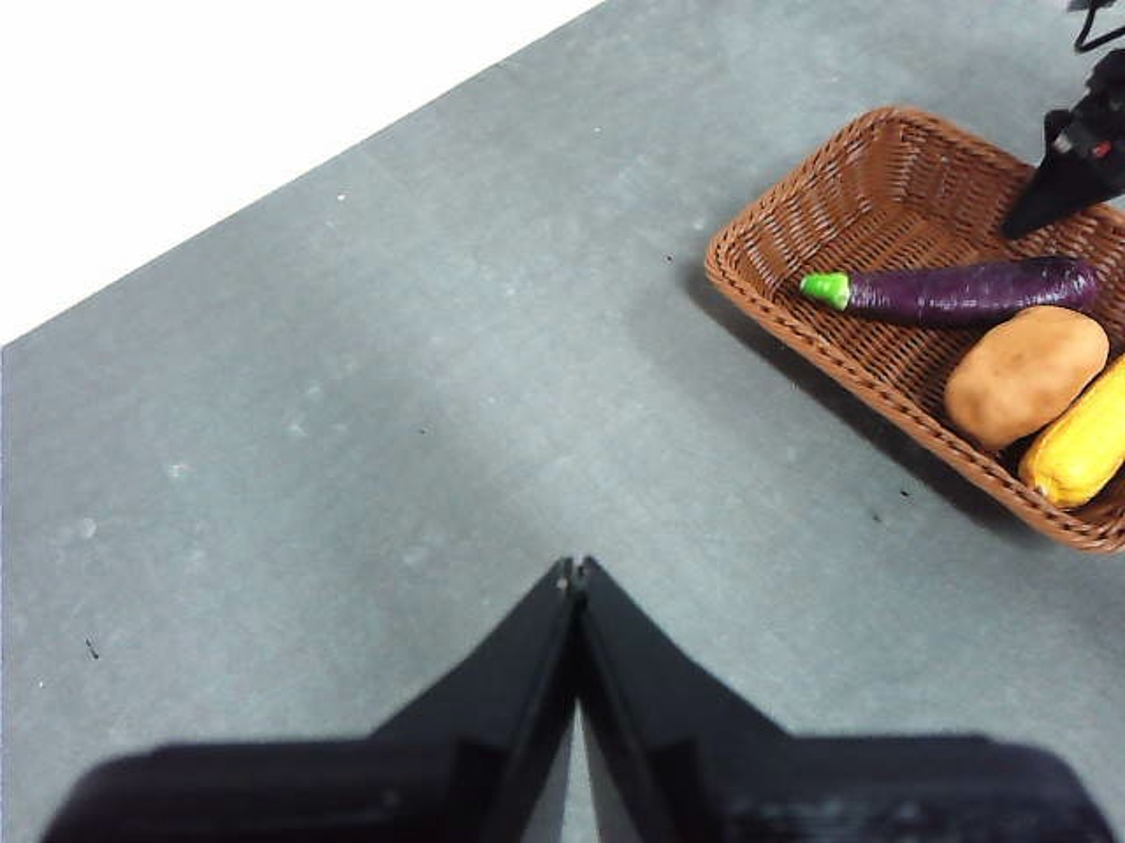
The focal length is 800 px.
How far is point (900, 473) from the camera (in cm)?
49.4
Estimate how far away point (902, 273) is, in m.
0.54
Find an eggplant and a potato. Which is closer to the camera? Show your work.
Eggplant: pixel (967, 290), depth ≈ 52.4 cm
Potato: pixel (1025, 374), depth ≈ 46.9 cm
Comparison: 46.9 < 52.4
Closer to the camera: potato
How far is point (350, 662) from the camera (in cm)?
47.1
